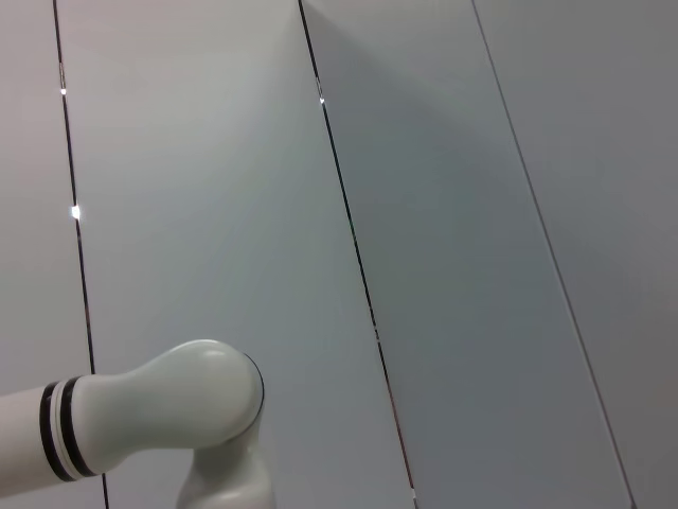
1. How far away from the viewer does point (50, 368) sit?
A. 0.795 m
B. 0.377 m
A
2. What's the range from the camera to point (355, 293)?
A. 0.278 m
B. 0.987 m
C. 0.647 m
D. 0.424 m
B
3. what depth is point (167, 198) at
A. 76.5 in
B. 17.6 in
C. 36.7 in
C
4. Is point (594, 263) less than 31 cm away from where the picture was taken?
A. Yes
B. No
B
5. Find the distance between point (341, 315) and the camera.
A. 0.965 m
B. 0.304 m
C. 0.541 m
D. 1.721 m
A
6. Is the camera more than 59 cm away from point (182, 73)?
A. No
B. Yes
B
